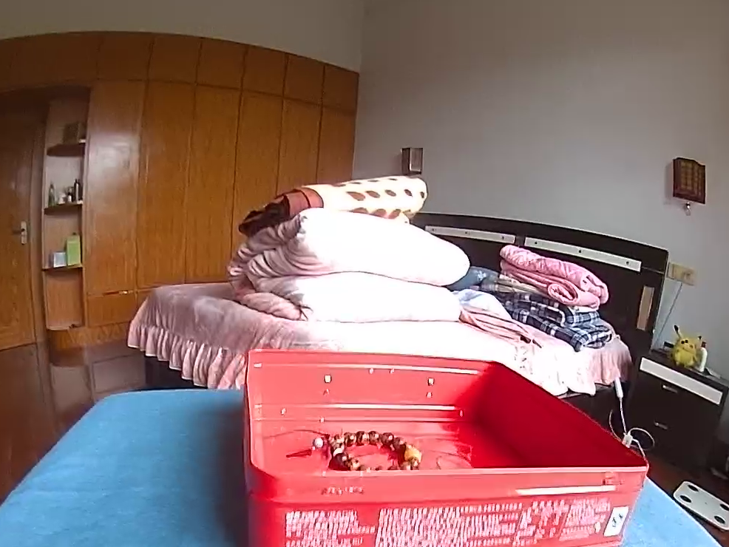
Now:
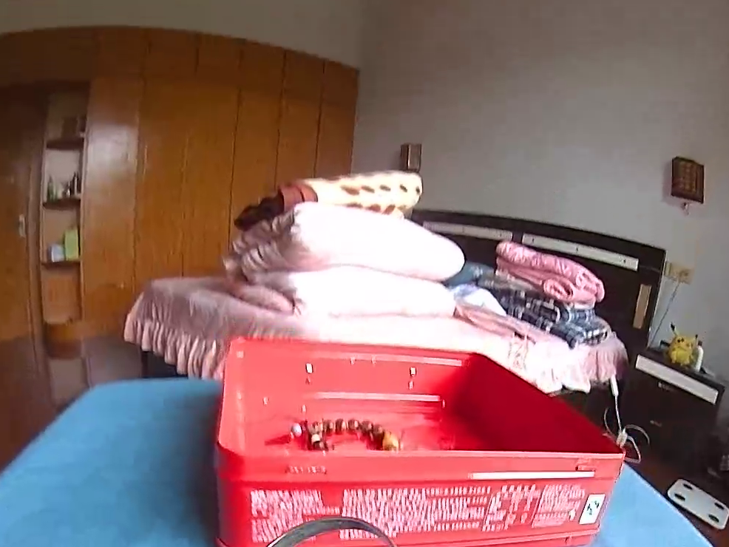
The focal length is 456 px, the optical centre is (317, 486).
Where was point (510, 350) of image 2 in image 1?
[516, 354]
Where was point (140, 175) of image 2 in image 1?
[142, 181]
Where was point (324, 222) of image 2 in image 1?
[331, 228]
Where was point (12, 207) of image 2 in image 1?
[13, 213]
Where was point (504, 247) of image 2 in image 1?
[508, 250]
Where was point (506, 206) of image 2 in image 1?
[508, 209]
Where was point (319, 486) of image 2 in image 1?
[355, 506]
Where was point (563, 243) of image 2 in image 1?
[565, 245]
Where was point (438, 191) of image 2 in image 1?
[440, 194]
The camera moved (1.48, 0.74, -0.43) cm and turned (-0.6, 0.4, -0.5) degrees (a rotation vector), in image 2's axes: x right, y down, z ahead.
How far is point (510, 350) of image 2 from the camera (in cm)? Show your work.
Same point in image 1: (516, 354)
Lens distortion: too large to triangulate
Depth by eye: about 130.3 cm
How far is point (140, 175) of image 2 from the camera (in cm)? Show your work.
Same point in image 1: (142, 181)
Lens distortion: too large to triangulate
Depth by eye: about 250.0 cm
